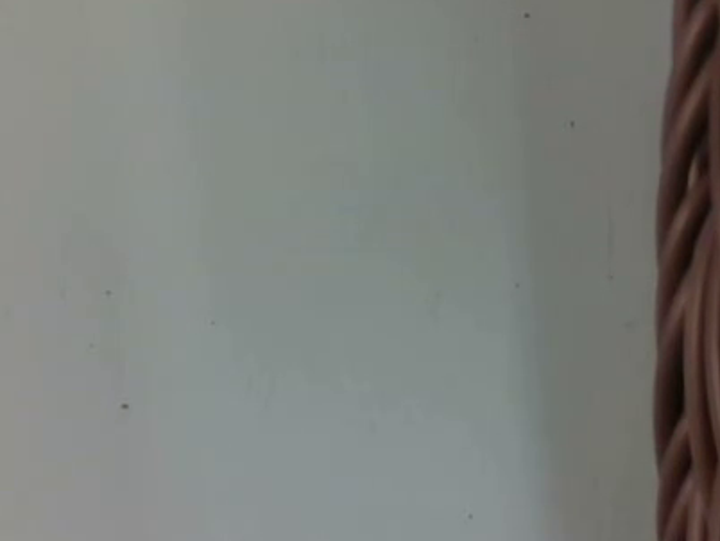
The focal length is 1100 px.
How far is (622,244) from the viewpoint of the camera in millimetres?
303

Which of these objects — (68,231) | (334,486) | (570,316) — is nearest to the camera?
(68,231)

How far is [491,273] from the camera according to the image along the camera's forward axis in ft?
0.943

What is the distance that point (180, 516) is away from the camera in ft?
0.841

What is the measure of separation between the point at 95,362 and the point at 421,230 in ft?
0.286

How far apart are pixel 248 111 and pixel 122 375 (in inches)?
2.67

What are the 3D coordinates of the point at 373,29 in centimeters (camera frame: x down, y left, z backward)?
(-5.8, -0.3, -27.3)

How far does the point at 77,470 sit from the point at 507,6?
0.514 ft

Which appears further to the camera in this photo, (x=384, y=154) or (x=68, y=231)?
(x=384, y=154)

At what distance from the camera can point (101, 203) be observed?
0.814 ft

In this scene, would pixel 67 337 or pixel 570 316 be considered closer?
pixel 67 337

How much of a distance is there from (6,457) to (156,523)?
0.038 metres

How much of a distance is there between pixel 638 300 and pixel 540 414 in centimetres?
4.4

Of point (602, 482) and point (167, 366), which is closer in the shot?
point (167, 366)

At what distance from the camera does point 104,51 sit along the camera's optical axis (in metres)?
0.248

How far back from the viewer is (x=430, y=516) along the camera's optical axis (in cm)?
28.2

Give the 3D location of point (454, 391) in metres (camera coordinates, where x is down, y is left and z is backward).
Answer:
(0.031, -0.025, -0.284)

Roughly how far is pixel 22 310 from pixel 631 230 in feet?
0.532

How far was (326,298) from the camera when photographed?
0.885ft

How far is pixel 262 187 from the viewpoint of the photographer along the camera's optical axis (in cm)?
26.3

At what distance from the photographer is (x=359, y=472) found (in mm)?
274

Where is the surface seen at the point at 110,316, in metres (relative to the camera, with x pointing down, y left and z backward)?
(0.010, 0.057, -0.249)

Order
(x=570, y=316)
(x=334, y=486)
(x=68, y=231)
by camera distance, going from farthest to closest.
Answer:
(x=570, y=316) > (x=334, y=486) > (x=68, y=231)
